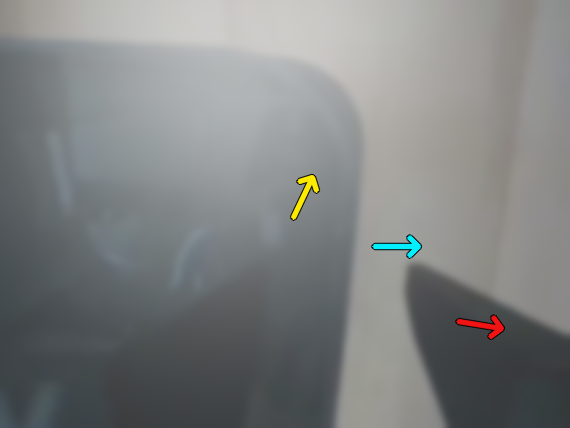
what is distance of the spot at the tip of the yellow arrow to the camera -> It's 0.178 m away.
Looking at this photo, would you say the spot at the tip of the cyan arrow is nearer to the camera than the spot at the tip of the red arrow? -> No.
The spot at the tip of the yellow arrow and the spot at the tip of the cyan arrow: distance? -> Just about 0.067 m.
